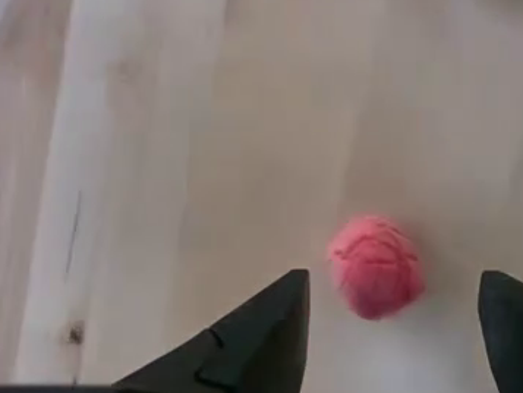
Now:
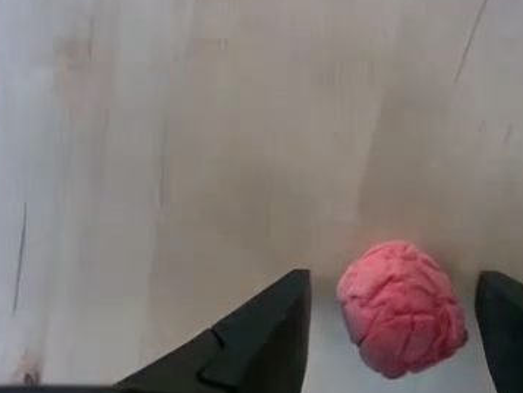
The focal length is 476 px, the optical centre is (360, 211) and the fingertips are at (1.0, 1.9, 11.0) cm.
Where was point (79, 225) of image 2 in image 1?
[122, 209]
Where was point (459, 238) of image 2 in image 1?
[421, 214]
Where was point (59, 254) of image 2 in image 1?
[105, 234]
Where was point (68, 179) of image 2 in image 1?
[115, 171]
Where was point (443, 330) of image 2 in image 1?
[404, 278]
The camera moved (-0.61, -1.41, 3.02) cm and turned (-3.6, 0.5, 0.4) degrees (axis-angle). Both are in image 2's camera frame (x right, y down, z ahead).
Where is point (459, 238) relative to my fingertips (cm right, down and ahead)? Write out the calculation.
Match in image 1: (421, 214)
Lens distortion: small
Corrected for the turn = (421, 214) rotated by (3.6, -0.5, -0.4) degrees = (417, 184)
Parallax in y = 184 - 238 = -54 px
Pixels from centre = 184 - 211 = -27 px
Depth = (focal length * move down - pixels from centre * move ahead) / parallax = (476 * (-1.41) - (-27) * 3.02) / (-54) = (-671.16 - (-81.54)) / (-54) = -589.62 / (-54) = 10.9 cm
Right of the camera = (x - centre x) * depth / focal length = (459 - 360) * 10.9 / 476 = 2.3 cm
Down from the camera = (y - centre y) * depth / focal length = (238 - 211) * 10.9 / 476 = 0.6 cm
From the fingertips = (right, down, depth) - fingertips = (2.3, 0.6, 10.9) - (1.0, 1.9, 11.0) = (1.3, -1.3, -0.1) cm
If I closed now, would that point be between the fingertips? maybe
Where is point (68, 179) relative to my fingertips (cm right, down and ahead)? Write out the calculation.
Match in image 1: (115, 171)
Lens distortion: small
Corrected for the turn = (115, 171) rotated by (3.6, -0.5, -0.4) degrees = (108, 142)
Parallax in x = 108 - 68 = 40 px
Pixels from centre = 108 - 360 = -252 px
Depth = (focal length * move right - pixels from centre * move ahead) / parallax = (476 * (-0.61) - (-252) * 3.02) / 40 = (-290.36 - (-761.04)) / 40 = 470.68 / 40 = 11.8 cm
Right of the camera = (x - centre x) * depth / focal length = (68 - 360) * 11.8 / 476 = -7.2 cm
Down from the camera = (y - centre y) * depth / focal length = (179 - 211) * 11.8 / 476 = -0.8 cm
From the fingertips = (right, down, depth) - fingertips = (-7.2, -0.8, 11.8) - (1.0, 1.9, 11.0) = (-8.2, -2.7, 0.8) cm
If I closed now, would that point be between the fingertips? no
